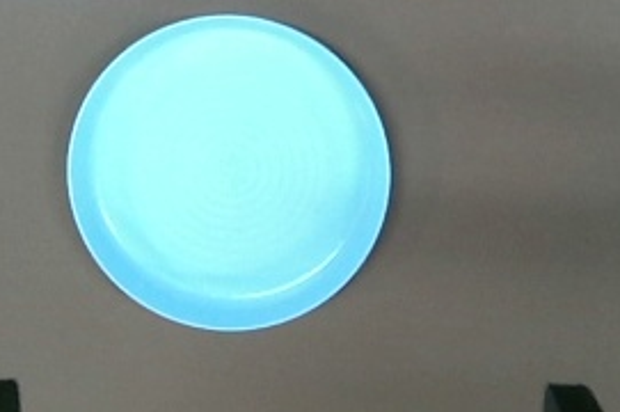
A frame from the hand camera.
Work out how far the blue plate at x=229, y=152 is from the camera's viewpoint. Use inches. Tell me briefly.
The range from the camera to the blue plate at x=229, y=152 is 20.7 in.

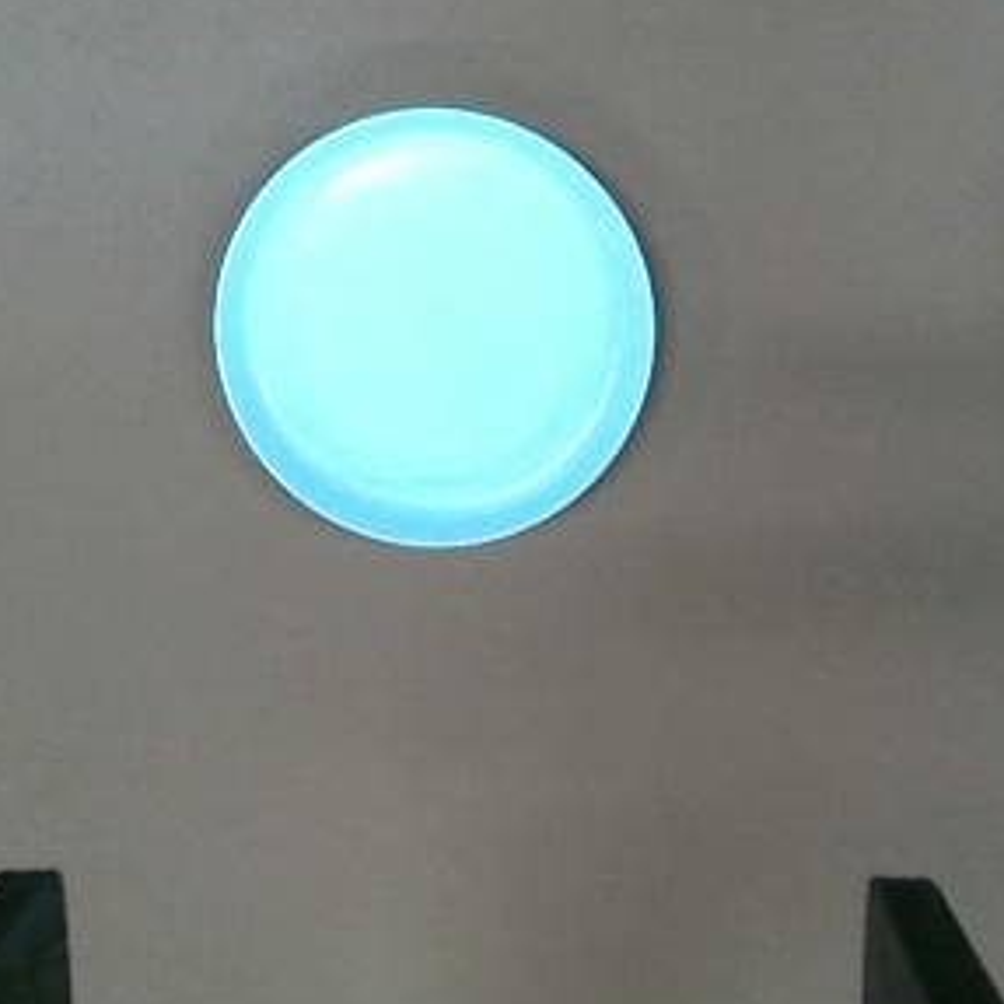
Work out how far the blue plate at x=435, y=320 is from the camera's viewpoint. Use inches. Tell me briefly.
The range from the camera to the blue plate at x=435, y=320 is 23.2 in.

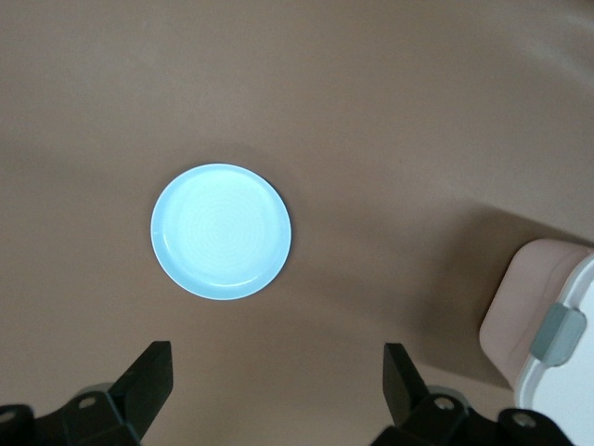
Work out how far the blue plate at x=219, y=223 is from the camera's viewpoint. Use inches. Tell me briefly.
The range from the camera to the blue plate at x=219, y=223 is 19.4 in.

